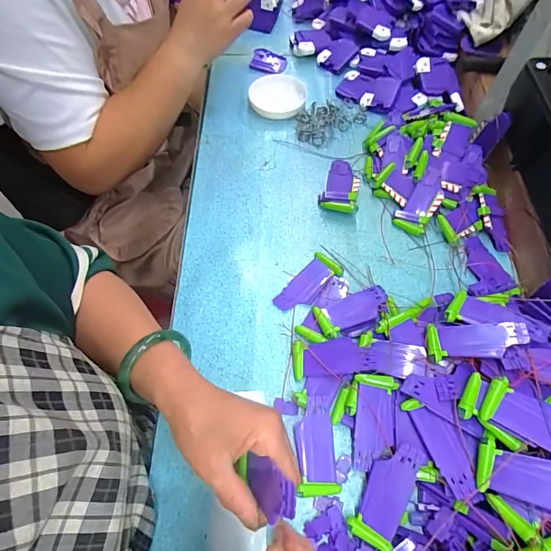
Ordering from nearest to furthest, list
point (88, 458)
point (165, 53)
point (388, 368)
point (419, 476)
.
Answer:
1. point (88, 458)
2. point (419, 476)
3. point (388, 368)
4. point (165, 53)

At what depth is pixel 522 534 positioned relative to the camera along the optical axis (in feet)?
0.927

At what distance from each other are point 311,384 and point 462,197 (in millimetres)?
318

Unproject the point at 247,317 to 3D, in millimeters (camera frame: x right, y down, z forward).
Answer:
(-33, 50, 432)

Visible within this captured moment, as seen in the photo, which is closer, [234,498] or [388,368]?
[234,498]

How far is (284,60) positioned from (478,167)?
39.4 cm

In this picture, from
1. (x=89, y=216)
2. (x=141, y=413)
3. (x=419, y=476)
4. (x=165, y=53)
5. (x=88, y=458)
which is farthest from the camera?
(x=89, y=216)

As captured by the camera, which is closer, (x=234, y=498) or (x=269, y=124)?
(x=234, y=498)

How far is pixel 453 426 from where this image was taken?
0.339m

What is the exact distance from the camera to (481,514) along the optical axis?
1.003ft

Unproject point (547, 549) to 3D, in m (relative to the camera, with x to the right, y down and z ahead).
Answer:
(0.210, 0.212, 0.275)

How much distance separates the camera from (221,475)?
256 mm

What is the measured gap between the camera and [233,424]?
265 millimetres

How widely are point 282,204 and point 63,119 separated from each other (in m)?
0.294

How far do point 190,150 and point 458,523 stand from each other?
71.0 centimetres

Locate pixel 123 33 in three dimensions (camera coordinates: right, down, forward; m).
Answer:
(-0.205, -0.326, 0.509)

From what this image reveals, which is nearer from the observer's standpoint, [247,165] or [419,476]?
[419,476]

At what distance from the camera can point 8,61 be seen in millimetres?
422

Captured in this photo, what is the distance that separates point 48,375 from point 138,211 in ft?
1.802

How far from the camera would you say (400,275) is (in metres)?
0.455

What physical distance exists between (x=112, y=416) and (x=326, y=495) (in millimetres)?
209

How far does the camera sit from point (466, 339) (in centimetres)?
36.5

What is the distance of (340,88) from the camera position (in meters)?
0.634
